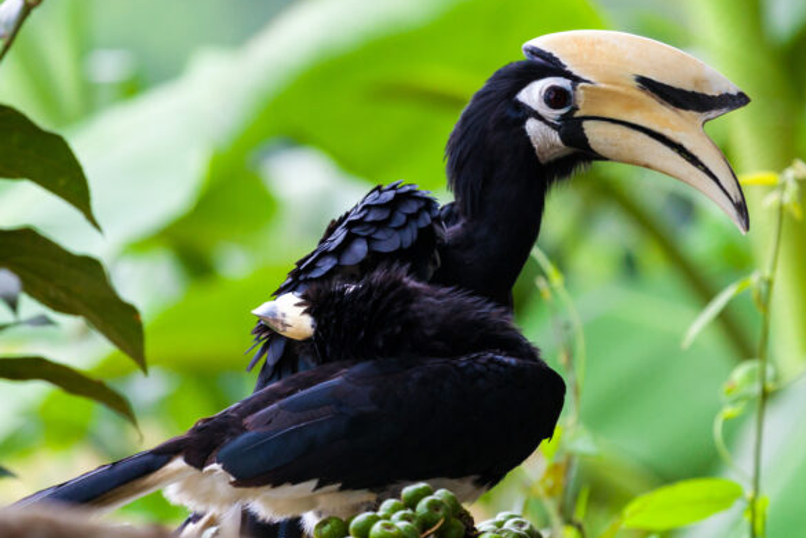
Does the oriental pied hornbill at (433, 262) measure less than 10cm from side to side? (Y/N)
N
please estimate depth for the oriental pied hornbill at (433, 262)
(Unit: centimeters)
117.7cm
